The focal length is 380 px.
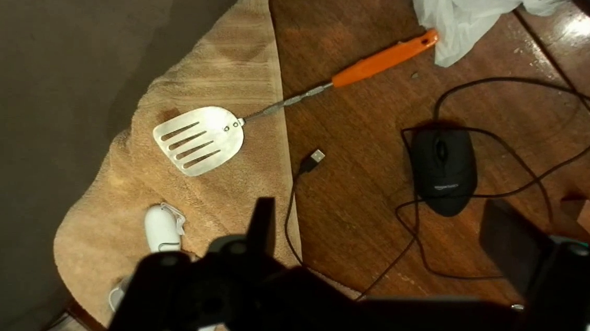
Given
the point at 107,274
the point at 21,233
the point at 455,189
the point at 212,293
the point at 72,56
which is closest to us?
the point at 212,293

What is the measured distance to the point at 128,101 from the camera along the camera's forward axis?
1329 millimetres

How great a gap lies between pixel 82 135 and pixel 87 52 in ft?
1.03

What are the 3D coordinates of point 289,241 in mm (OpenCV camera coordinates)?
(-7, 95, 481)

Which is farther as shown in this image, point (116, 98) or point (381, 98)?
point (116, 98)

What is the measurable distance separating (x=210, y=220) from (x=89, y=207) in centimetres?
17.9

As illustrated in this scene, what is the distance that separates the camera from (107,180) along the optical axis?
1.649ft

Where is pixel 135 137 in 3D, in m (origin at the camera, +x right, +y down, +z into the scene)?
(-0.192, -0.034, 0.470)

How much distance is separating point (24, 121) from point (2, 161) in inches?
9.80

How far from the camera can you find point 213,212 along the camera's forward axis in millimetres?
488

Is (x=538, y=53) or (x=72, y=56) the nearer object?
(x=538, y=53)

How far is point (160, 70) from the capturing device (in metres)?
1.26

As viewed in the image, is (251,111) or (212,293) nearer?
(212,293)

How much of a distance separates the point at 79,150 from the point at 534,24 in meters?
1.51

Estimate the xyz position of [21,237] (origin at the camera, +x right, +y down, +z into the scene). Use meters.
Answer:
(-1.213, 0.322, 1.735)

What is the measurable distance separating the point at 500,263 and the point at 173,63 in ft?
4.08

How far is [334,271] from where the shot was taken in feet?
1.65

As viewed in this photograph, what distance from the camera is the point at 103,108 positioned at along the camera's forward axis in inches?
53.44

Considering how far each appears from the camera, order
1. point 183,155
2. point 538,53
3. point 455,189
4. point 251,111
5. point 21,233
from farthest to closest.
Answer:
point 21,233
point 183,155
point 251,111
point 455,189
point 538,53

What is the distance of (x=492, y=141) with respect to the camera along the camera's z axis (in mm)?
379

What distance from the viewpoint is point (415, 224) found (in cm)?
44.1

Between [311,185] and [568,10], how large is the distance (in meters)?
0.29

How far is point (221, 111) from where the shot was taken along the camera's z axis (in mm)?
429
